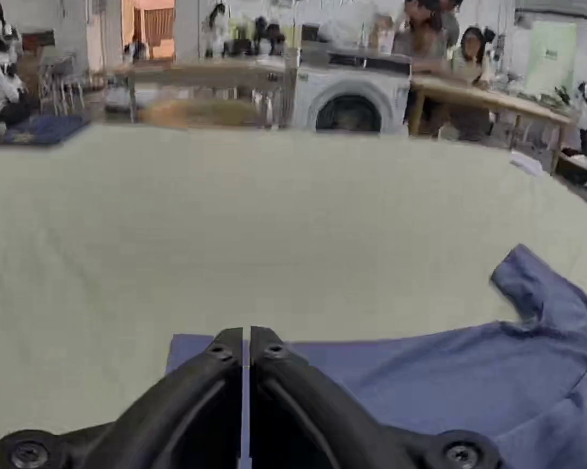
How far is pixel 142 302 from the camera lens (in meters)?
0.306

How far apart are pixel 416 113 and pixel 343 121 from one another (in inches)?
17.26

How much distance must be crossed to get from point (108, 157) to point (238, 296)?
522mm

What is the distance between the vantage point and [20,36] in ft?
8.453

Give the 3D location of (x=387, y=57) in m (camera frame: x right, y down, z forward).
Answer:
(0.481, -0.819, 1.266)

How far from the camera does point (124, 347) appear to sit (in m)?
0.257

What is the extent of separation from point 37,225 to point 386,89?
1.479 meters

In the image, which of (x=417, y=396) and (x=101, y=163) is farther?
(x=101, y=163)

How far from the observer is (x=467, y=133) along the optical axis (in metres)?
2.226

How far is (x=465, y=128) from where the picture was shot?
2.229 metres

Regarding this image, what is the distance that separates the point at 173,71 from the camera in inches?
47.78

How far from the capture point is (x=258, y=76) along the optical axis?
4.430 feet

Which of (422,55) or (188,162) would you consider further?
(422,55)

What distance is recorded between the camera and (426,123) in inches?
83.71

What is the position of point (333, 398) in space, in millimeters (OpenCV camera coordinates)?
(13, 47, 80)

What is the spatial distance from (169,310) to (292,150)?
57.3 cm

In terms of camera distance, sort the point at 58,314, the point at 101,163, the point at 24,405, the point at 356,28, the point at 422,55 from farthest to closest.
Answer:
the point at 422,55, the point at 356,28, the point at 101,163, the point at 58,314, the point at 24,405

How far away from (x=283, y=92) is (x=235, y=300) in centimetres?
142.7

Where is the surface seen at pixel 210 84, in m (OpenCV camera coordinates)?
(-0.390, -0.729, 1.328)

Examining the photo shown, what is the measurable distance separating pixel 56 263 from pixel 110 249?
79 mm

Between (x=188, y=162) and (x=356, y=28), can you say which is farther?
(x=356, y=28)

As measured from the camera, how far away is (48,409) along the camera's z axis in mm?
182

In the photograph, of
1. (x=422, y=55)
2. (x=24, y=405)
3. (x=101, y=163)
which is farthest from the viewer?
(x=422, y=55)
